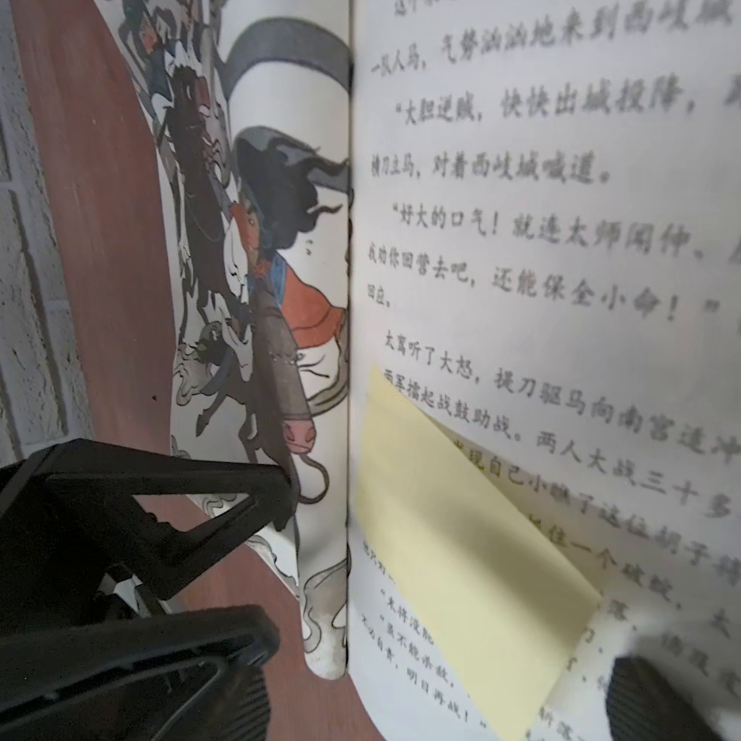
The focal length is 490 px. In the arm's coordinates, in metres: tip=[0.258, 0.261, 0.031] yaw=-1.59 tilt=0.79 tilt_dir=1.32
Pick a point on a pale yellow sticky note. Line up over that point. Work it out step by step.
Pale yellow sticky note: at (500, 597)
Spot straight below the gripper: (522, 627)
Gap right in the image ~ -0.007 m
Gap up in the image ~ 0.004 m
Image right, in the arm's axes = (cos(yaw), sin(yaw)) = (cos(-1.59), sin(-1.59)) = (-0.019, -1.000)
Image up, in the arm's axes = (-sin(yaw), cos(yaw)) = (1.000, -0.019)
Move = gap right * image right + gap up * image up = -0.007 * (-0.019, -1.000) + 0.004 * (1.000, -0.019) = (0.004, 0.007) m
New position = tip + move = (0.258, 0.261) + (0.004, 0.007) = (0.262, 0.268) m
Length of the move = sqrt(0.004**2 + 0.007**2) = 0.008 m
Lined up already (within 0.02 m)? 0.008 < 0.02, so yes
